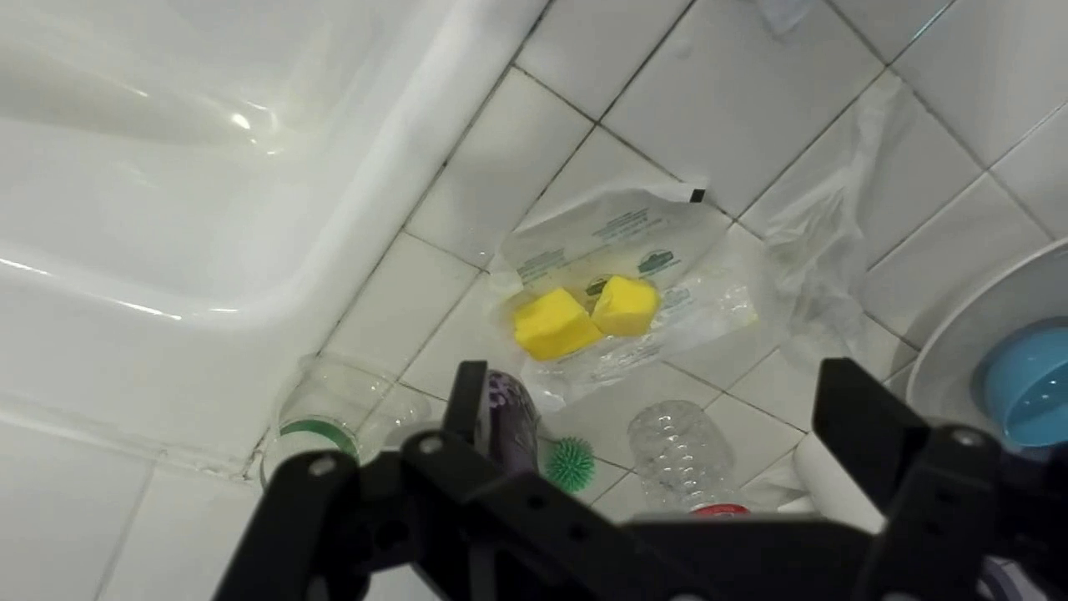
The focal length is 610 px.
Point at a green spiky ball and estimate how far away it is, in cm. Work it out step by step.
Location: (571, 465)
Edges: (547, 460), (594, 469)
Size in the image = sqrt((594 - 547)**2 + (469 - 460)**2) = 48 px
Physical size ~ 3.6 cm
Depth = focal length * physical size / size in the image = 610 * 3.6 / 48 = 45.8 cm
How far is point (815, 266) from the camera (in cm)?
39.2
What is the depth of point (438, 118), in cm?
30.6
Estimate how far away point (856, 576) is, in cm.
8.2
